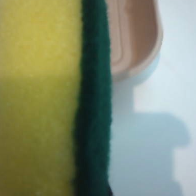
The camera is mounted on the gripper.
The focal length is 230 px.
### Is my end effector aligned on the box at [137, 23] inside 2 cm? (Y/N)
N

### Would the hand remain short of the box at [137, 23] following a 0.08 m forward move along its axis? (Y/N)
Y

